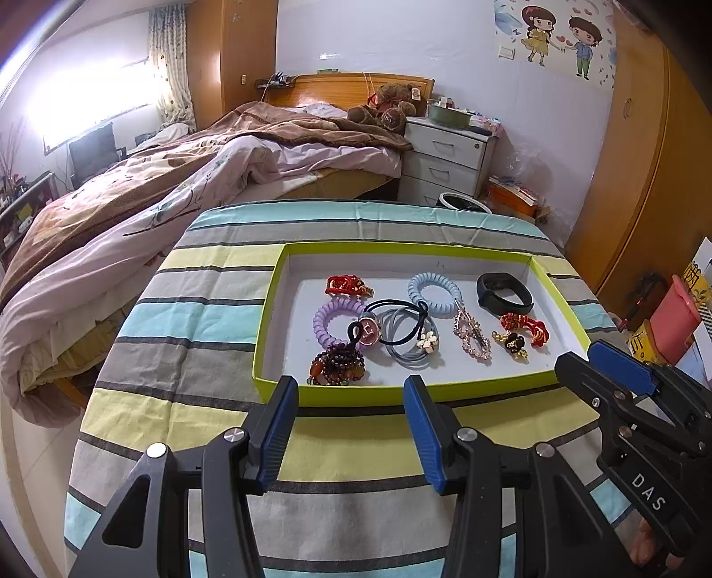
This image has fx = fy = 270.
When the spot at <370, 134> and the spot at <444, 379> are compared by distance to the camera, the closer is the spot at <444, 379>.
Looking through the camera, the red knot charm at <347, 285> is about 0.232 m away.
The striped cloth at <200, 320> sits 0.216 m from the camera.
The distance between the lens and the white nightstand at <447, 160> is 1.065 m.
